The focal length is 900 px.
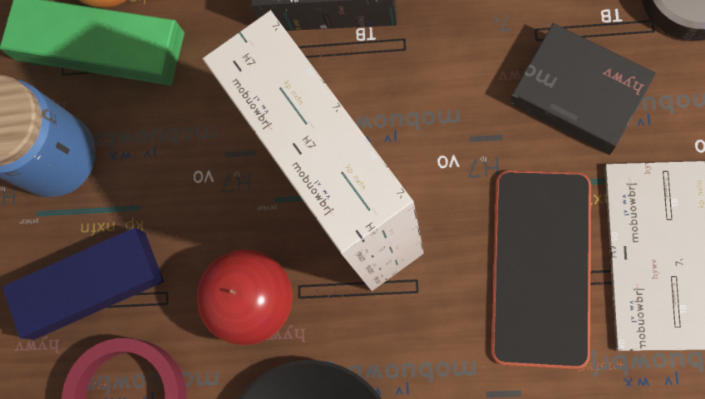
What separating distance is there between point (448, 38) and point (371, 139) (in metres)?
0.11

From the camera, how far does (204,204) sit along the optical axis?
0.78 metres

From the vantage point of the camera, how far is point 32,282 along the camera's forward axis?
0.76 metres

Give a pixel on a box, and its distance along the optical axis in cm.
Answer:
(582,88), 73.9 cm

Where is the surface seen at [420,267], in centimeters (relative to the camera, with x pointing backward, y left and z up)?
(-75.2, -5.6, -5.6)

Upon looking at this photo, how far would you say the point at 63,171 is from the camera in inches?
29.60

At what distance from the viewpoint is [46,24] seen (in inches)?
31.42

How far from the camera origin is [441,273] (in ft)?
2.46

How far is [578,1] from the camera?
785 millimetres

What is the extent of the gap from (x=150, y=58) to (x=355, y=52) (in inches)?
7.02

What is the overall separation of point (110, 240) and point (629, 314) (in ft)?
1.40

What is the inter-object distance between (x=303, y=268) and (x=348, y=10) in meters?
0.22

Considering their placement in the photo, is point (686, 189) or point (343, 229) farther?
point (686, 189)

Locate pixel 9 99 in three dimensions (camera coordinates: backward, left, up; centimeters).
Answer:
(-69.0, 26.2, 7.6)

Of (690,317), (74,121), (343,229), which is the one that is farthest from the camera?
(74,121)

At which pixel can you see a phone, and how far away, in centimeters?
[542, 269], 73.3 centimeters

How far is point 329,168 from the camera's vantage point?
550mm

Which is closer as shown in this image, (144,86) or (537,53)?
(537,53)

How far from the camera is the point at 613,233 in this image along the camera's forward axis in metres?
0.73
